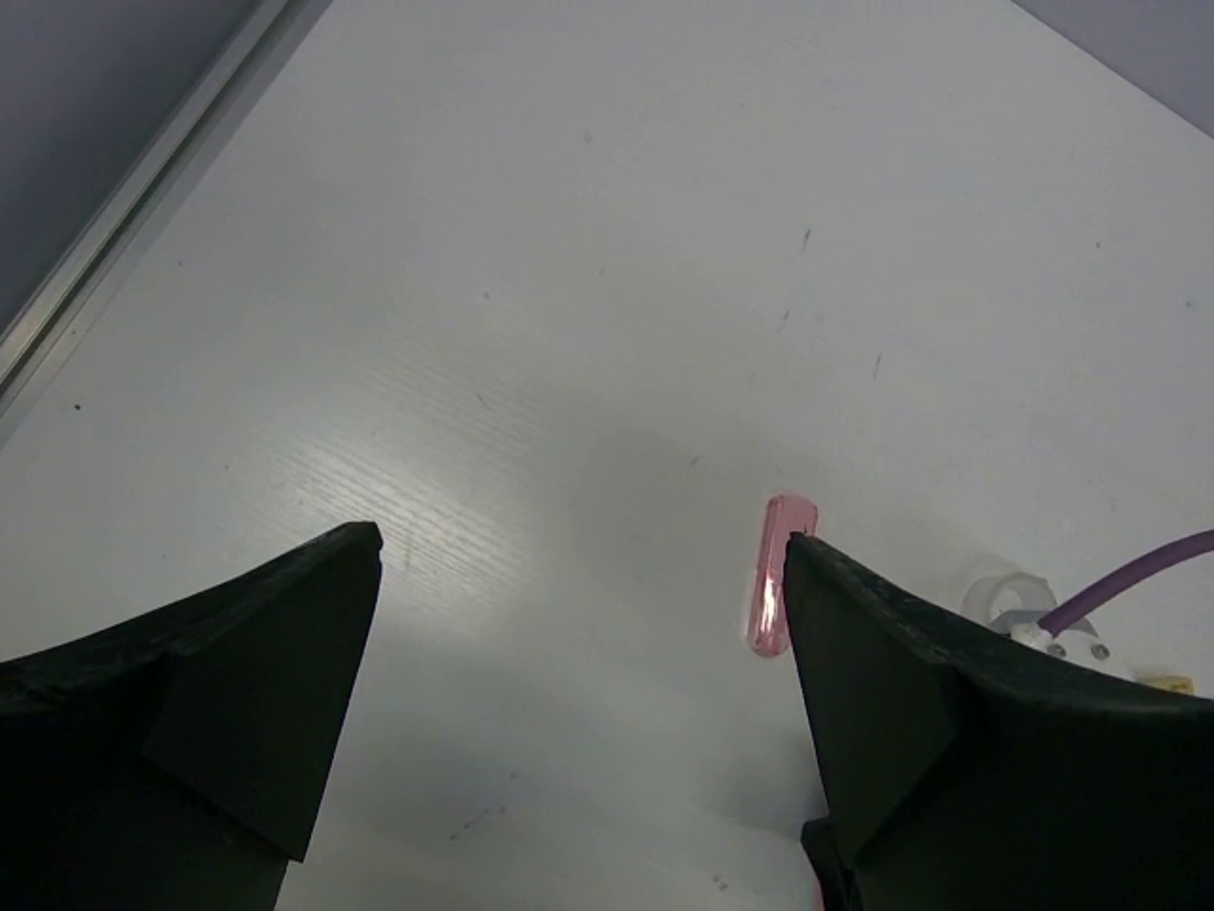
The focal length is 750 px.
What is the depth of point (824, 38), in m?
0.48
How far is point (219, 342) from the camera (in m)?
0.35
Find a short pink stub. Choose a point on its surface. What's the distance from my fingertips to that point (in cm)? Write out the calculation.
Where the fingertips would meet: at (576, 545), depth: about 14.9 cm
Short pink stub: at (790, 513), depth: about 39.7 cm
Ahead = object depth - fingertip depth = 39.7 - 14.9 = 24.8 cm
Right of the fingertips: about 10.3 cm
Down from the fingertips: about 1.0 cm
Straight-line distance = sqrt(ahead^2 + right^2 + down^2) = sqrt(24.8^2 + 10.3^2 + 1.0^2) = 26.9 cm
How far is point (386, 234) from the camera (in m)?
0.38
